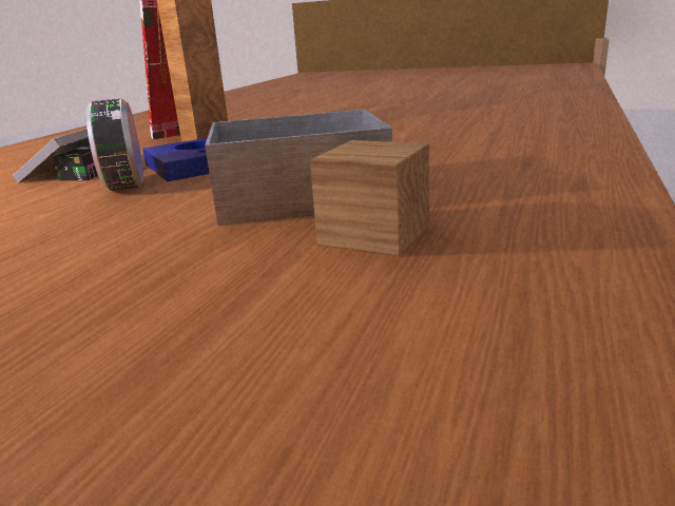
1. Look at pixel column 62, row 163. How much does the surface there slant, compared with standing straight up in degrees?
0°
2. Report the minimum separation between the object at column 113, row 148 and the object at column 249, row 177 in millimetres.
75 mm
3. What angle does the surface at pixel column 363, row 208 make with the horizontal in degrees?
90°
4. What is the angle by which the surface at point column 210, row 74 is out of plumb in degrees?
0°
